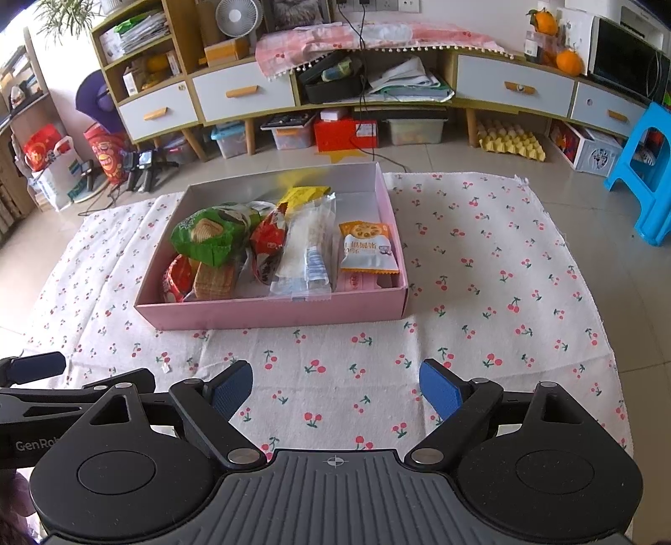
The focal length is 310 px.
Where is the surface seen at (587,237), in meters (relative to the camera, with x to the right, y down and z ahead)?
(0.782, -0.160, 0.735)

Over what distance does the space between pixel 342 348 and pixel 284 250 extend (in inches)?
3.91

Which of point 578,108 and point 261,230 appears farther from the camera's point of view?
point 578,108

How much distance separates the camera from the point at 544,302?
25.7 cm

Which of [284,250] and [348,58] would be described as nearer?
[284,250]

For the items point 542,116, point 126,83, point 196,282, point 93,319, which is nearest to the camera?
point 196,282

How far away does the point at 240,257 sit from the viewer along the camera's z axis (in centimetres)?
26.2

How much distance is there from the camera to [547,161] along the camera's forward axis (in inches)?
38.30

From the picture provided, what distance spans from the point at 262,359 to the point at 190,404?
191 mm

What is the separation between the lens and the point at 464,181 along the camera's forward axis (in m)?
0.386

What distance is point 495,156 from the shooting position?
39.14 inches

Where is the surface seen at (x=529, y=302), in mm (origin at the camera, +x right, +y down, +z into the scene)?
(187, 13, 262)

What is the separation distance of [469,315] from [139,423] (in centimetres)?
26.7

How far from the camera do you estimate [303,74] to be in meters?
0.847

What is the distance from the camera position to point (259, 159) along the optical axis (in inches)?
44.06

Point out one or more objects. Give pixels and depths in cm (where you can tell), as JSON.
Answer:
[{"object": "clear-wrapped white snack", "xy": [308, 243]}, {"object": "orange-and-white packet", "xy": [368, 247], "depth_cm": 27.6}]

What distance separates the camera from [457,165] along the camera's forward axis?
3.154ft

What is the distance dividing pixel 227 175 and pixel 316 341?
3.372 feet
